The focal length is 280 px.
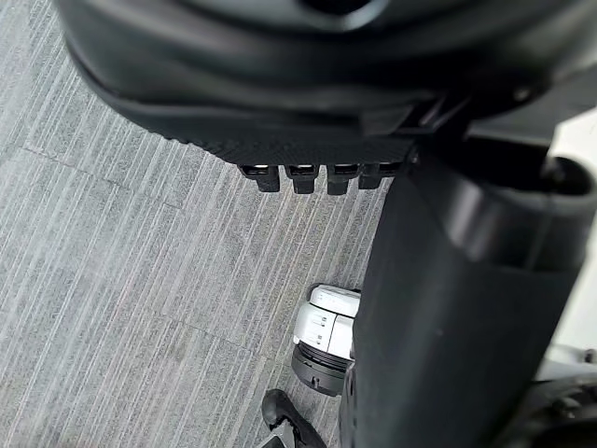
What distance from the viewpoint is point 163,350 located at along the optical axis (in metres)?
0.617

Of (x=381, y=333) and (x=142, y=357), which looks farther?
(x=142, y=357)

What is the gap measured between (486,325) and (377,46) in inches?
2.31

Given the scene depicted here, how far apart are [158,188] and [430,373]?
703 mm

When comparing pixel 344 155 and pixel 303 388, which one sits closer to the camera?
pixel 344 155

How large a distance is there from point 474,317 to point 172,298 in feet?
2.196

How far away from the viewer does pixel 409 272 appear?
0.067m

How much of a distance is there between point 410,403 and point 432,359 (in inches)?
0.61

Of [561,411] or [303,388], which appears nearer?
[561,411]

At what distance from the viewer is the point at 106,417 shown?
2.017 ft

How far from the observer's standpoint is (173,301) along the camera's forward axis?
0.624m

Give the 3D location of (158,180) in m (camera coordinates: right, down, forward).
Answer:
(-0.347, -0.133, 0.644)

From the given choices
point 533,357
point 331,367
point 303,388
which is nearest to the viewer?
point 533,357

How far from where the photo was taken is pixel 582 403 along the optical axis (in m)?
0.076

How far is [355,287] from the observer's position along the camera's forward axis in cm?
62.3

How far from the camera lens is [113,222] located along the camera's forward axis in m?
0.636

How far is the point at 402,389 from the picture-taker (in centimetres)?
7.3

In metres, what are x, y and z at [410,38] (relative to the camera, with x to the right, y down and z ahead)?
(0.017, -0.033, 0.047)

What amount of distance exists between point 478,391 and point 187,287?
64.6cm

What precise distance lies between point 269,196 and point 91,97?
18.83 inches

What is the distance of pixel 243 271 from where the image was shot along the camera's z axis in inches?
24.79

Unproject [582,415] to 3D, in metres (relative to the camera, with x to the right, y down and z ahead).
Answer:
(0.073, 0.047, 0.073)

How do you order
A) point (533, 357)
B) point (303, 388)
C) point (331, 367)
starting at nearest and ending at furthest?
point (533, 357)
point (331, 367)
point (303, 388)
